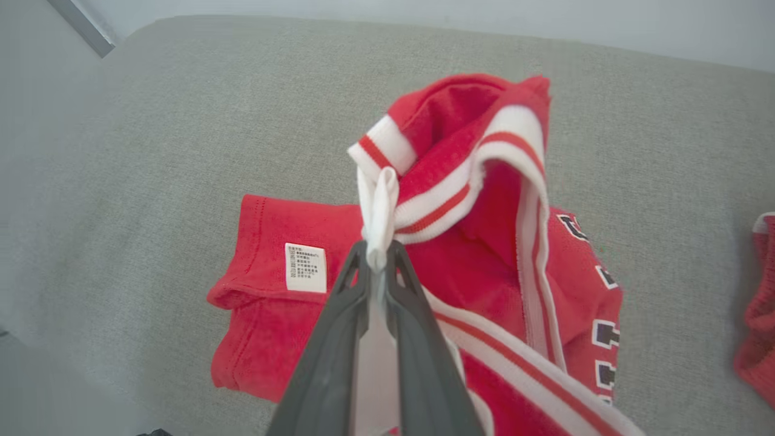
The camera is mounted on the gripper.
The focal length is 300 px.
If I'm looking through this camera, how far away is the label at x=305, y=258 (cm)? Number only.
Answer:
20.1
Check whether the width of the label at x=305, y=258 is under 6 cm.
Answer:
Yes.
